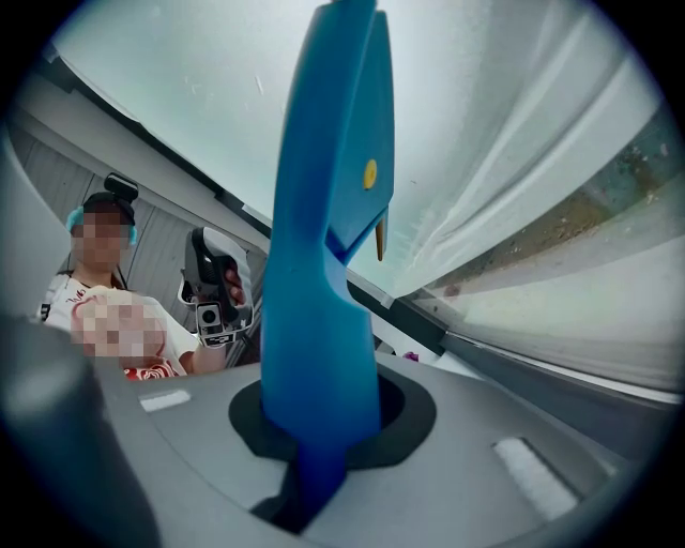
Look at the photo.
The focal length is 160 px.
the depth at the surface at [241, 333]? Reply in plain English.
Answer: The surface at [241, 333] lies at roughly 22.1 cm from the camera.
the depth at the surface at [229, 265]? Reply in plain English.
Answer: The surface at [229, 265] lies at roughly 17.9 cm from the camera.
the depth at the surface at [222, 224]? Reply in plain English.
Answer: The surface at [222, 224] lies at roughly 156.5 cm from the camera.
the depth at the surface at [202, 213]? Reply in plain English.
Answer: The surface at [202, 213] lies at roughly 131.3 cm from the camera.
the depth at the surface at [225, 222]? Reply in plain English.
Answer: The surface at [225, 222] lies at roughly 158.5 cm from the camera.
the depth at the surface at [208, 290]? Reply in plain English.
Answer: The surface at [208, 290] lies at roughly 19.2 cm from the camera.
